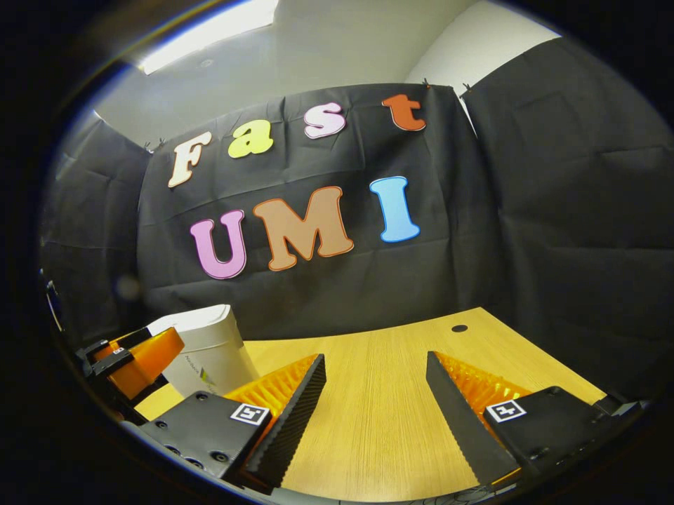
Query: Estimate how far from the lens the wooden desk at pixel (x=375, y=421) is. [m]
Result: 0.304 metres
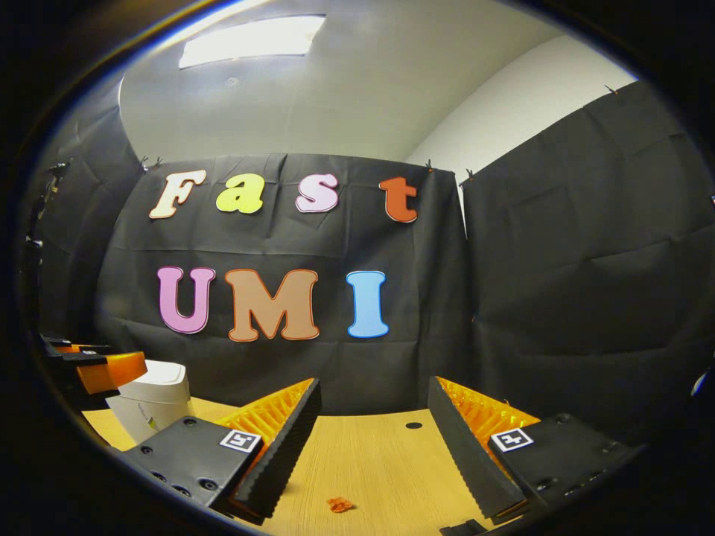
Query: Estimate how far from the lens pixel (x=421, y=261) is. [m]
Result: 1.008 metres
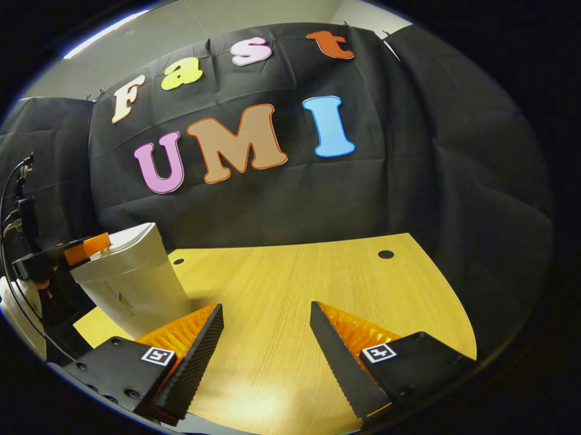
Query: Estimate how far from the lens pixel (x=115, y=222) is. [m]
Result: 0.814 metres
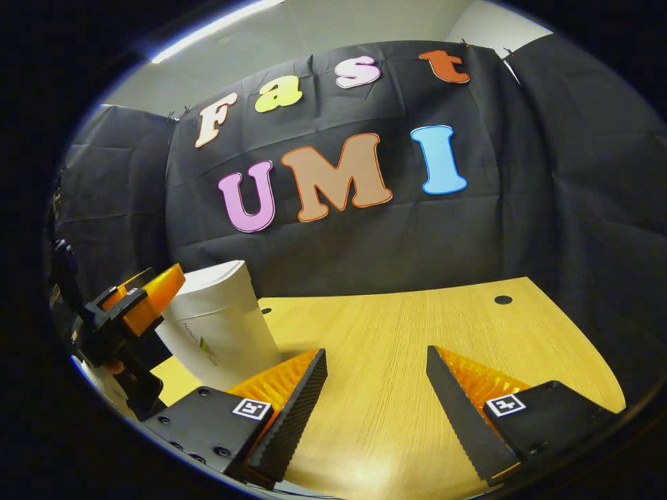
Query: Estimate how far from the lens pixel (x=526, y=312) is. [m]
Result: 0.382 metres
